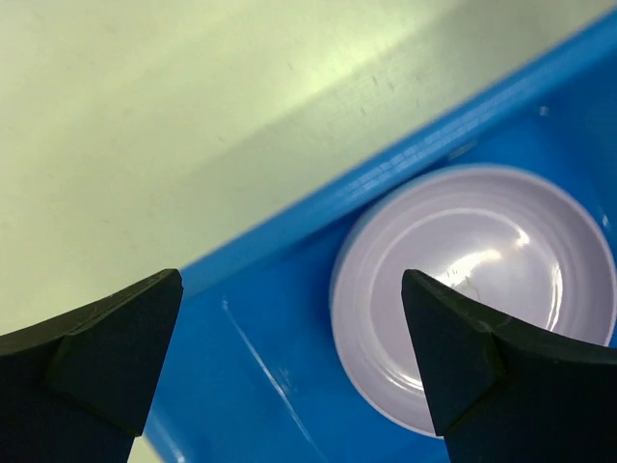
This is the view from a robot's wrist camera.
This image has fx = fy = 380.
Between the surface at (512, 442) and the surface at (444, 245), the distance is 0.244 meters.
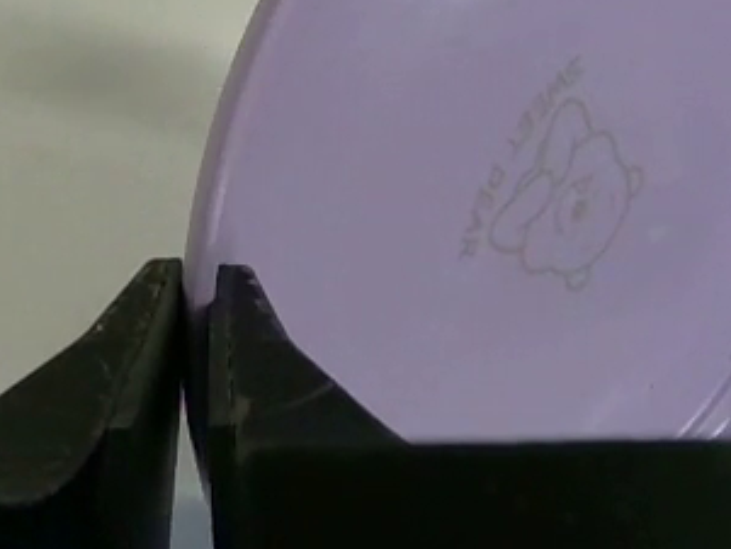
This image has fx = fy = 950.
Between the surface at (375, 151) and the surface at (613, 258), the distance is 0.063 meters.
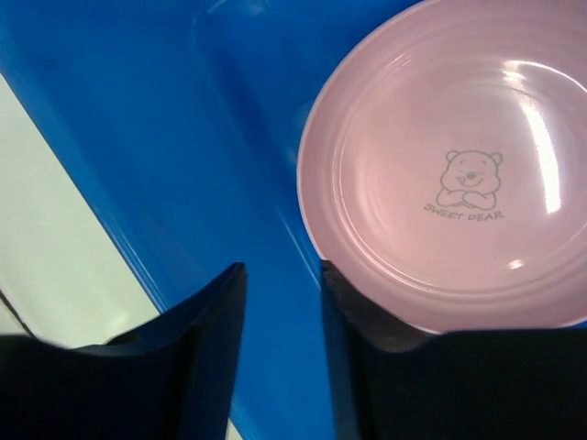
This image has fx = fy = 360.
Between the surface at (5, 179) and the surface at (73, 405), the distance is 0.483 meters.
